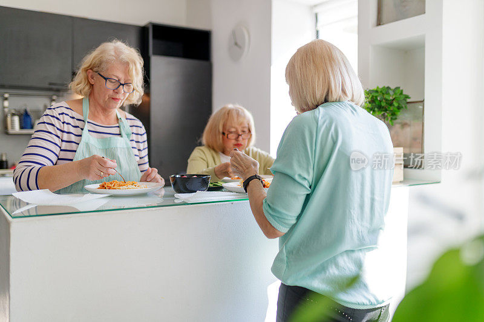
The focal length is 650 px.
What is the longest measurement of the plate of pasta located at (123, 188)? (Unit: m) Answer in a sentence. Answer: I'd put the plate of pasta located at (123, 188) at 0.27 m.
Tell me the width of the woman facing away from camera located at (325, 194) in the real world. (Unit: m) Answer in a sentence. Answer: I'd say 0.44 m.
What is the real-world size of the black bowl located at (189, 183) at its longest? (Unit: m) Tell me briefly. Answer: Approximately 0.14 m.
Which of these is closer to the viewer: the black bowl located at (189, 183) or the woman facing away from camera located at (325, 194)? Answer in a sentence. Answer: The woman facing away from camera is the nearer one.
